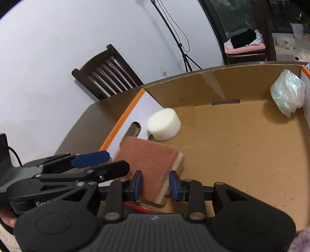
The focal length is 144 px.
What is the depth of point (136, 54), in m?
1.094
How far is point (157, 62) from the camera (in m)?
1.335
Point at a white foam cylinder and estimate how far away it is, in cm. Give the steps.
Location: (164, 124)
Edge pixels: (150, 132), (178, 117)
Size in the image = √((178 − 150)² + (132 − 117)²) = 32 px
Real size ≈ 5.7 cm
Depth = focal length × real size / size in the image = 144 × 5.7 / 32 = 25.7 cm
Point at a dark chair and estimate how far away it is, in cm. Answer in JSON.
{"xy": [106, 72], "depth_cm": 81.2}
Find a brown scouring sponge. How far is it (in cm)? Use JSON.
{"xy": [149, 159], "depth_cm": 18.8}
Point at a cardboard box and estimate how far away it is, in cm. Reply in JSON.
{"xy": [242, 145], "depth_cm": 17.6}
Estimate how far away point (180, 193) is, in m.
0.098
